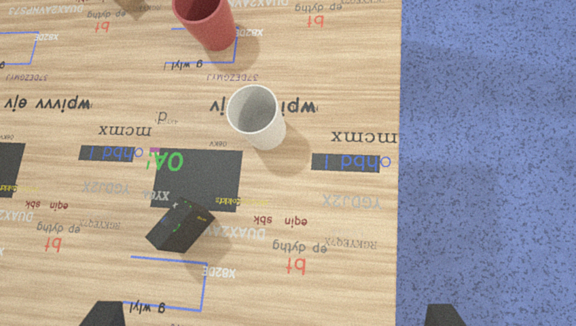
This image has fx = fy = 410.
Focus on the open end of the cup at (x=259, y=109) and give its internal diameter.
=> 5.3 centimetres
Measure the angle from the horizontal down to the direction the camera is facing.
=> 72°
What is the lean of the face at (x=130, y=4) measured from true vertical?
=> 0°
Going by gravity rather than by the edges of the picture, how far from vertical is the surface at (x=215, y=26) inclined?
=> 3°
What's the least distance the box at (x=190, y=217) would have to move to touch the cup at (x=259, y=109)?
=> 8.9 centimetres
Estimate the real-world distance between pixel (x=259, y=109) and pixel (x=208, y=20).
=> 11.5 centimetres
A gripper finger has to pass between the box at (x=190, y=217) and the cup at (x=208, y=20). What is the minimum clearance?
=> 19.8 centimetres
